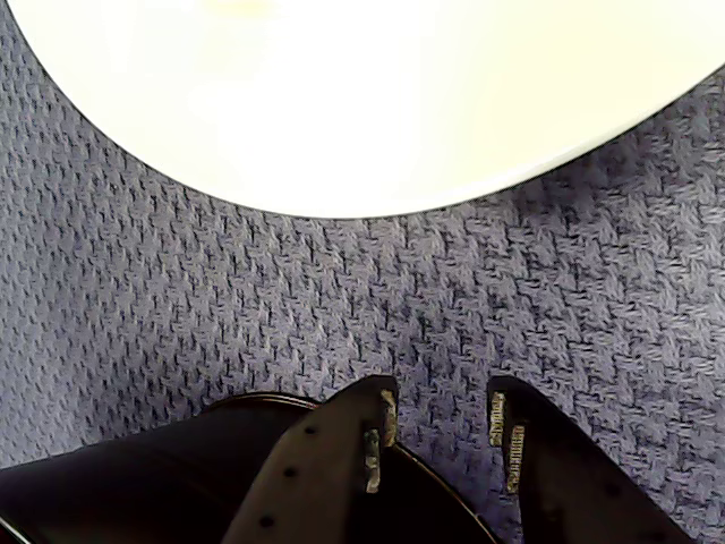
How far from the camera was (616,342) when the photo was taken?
13.2 cm

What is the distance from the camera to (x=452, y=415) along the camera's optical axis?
16.4 cm

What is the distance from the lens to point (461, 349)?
15.6 cm

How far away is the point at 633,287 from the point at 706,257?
0.018 m

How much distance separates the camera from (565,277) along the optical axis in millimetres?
135

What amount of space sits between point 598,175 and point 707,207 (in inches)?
0.98

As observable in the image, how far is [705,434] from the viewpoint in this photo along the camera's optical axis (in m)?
0.126

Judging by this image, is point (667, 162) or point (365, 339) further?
point (365, 339)

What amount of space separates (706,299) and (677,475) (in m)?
0.047

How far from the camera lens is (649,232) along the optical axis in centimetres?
12.0

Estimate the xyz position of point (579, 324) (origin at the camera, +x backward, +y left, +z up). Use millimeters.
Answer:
(-136, -39, -13)

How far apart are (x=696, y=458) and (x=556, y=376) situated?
0.138 feet

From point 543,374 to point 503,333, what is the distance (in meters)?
0.014

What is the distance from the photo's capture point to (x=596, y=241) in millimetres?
128

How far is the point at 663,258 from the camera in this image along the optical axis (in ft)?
0.395

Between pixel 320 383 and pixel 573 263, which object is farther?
pixel 320 383

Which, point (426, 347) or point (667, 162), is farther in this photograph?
point (426, 347)

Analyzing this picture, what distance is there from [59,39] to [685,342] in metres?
0.180

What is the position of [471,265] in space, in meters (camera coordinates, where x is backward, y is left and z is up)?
(-0.148, -0.015, 0.001)

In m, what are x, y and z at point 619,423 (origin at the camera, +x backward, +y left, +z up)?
(-0.138, -0.051, -0.037)

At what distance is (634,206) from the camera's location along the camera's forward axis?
12.1 cm
